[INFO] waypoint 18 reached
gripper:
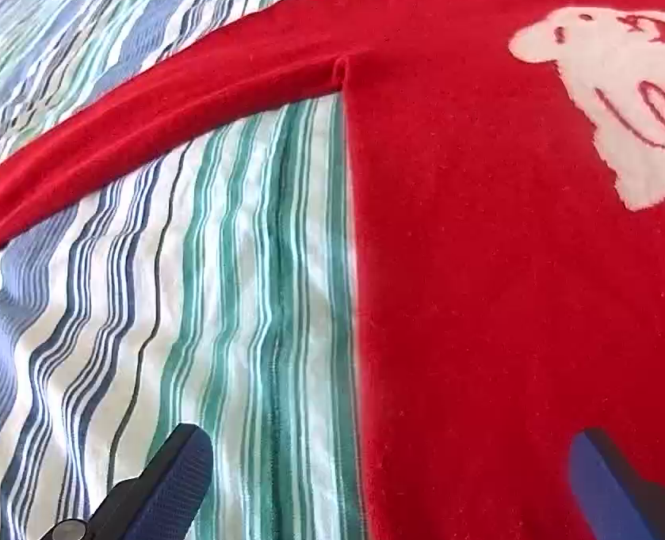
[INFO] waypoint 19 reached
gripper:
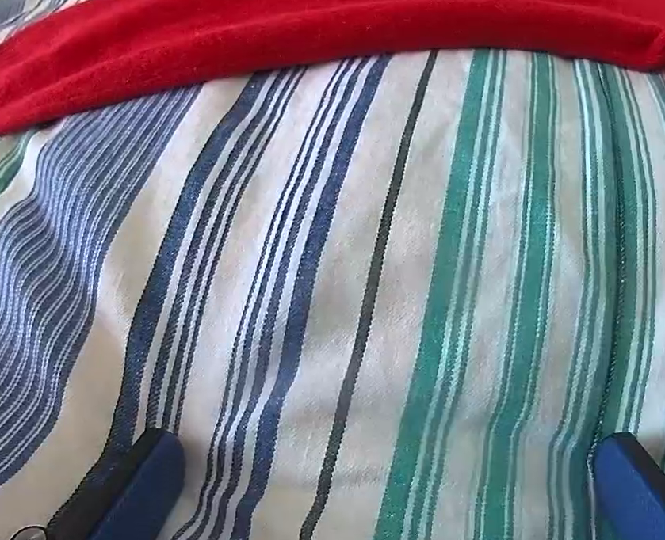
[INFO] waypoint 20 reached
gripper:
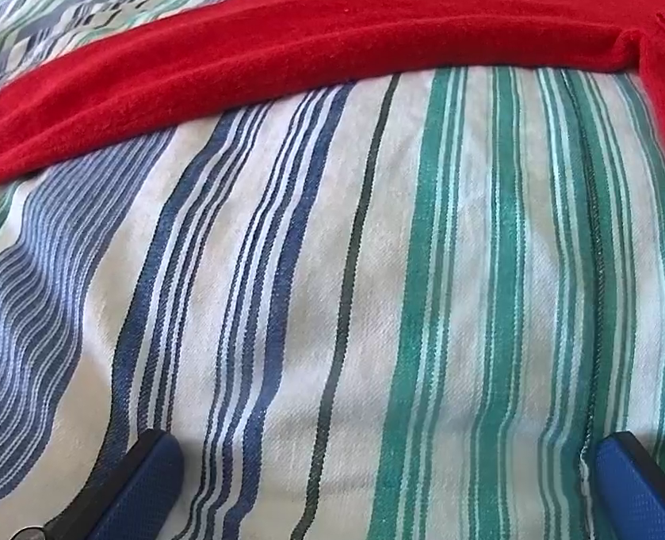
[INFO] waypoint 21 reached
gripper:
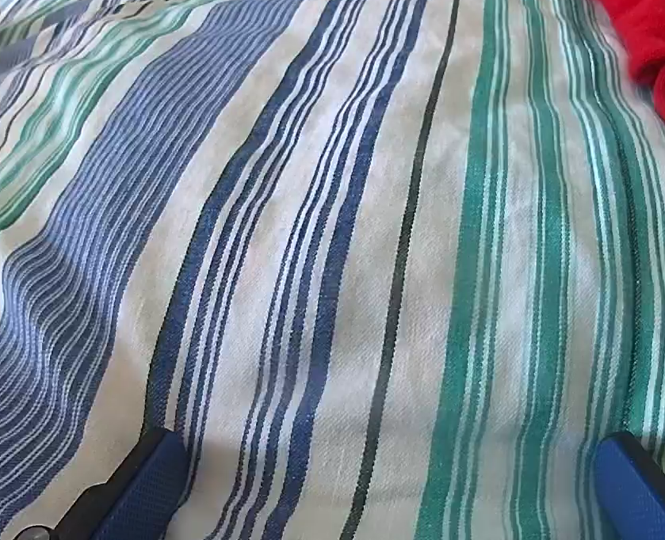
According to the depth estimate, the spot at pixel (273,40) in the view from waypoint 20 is one hundred seventy-one millimetres from the camera.
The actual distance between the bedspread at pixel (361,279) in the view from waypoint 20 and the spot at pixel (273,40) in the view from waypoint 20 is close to one hundred eleven millimetres.
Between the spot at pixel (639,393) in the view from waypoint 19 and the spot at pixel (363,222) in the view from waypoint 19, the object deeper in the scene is the spot at pixel (363,222) in the view from waypoint 19.
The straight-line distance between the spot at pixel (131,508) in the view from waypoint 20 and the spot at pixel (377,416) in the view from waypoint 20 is fifty-two millimetres.
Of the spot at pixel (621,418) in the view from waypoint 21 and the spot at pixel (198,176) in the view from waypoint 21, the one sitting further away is the spot at pixel (198,176) in the view from waypoint 21.
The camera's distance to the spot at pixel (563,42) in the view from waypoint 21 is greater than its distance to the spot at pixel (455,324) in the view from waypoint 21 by sixty-nine millimetres.
